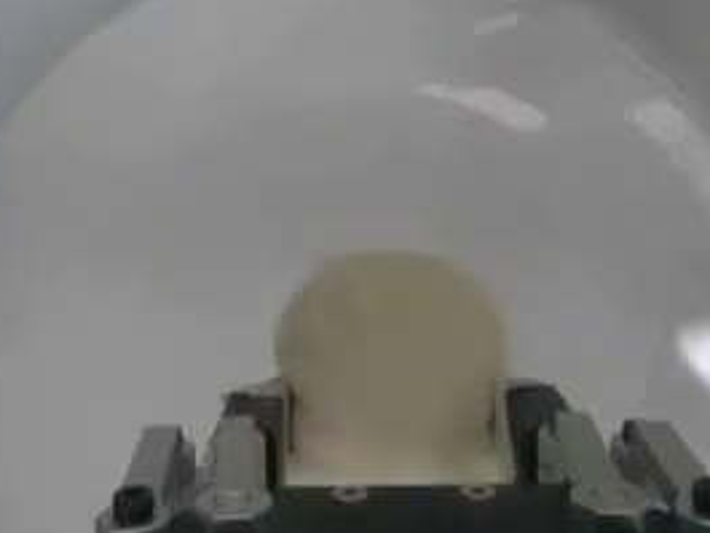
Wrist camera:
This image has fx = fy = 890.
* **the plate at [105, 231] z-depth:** 31 centimeters
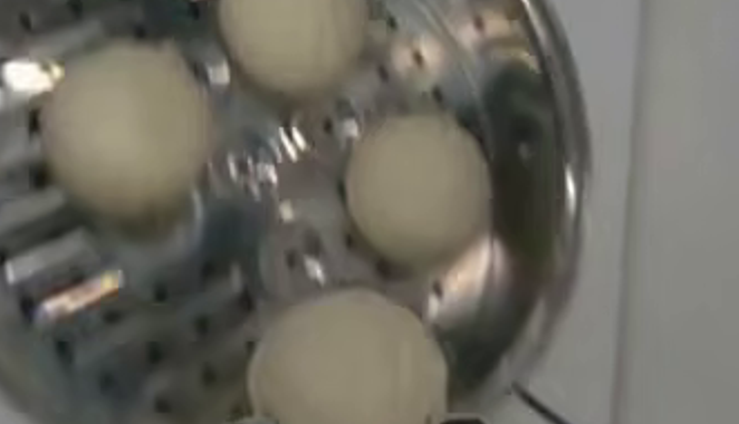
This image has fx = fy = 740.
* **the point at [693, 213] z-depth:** 59 centimeters
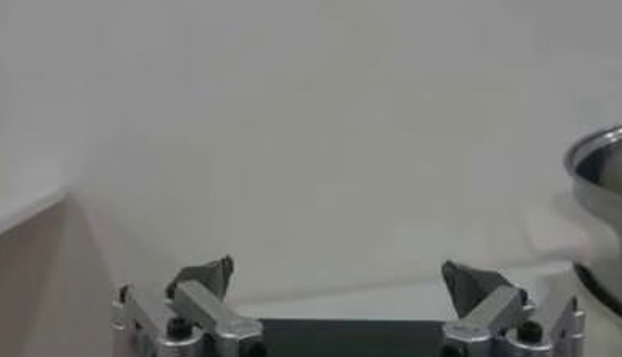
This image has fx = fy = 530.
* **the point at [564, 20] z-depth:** 61 centimeters
